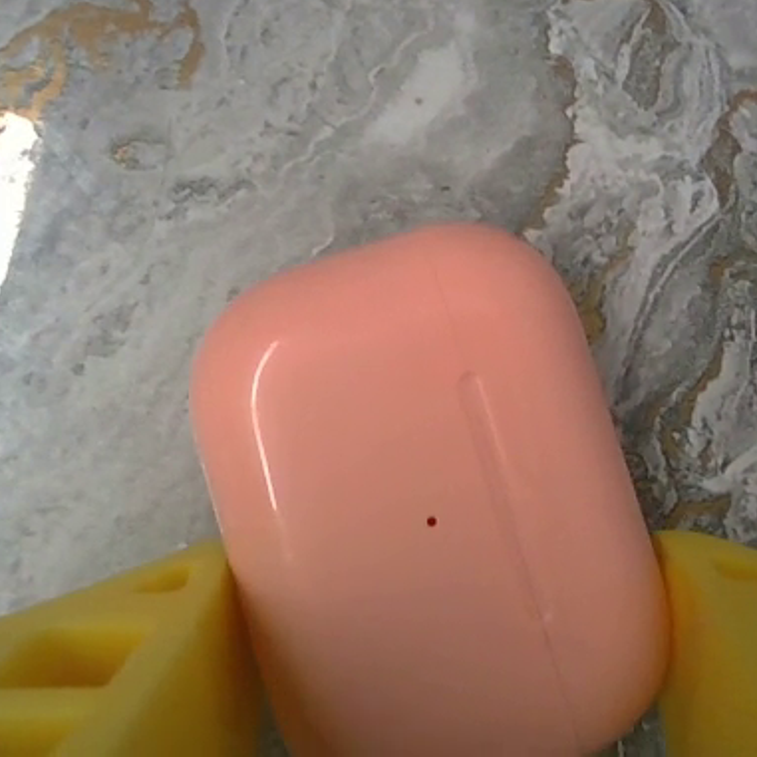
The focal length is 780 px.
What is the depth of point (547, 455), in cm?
7.9
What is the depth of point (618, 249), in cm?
10.3
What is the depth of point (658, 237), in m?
0.104
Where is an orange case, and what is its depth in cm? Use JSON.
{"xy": [436, 539], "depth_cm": 7.7}
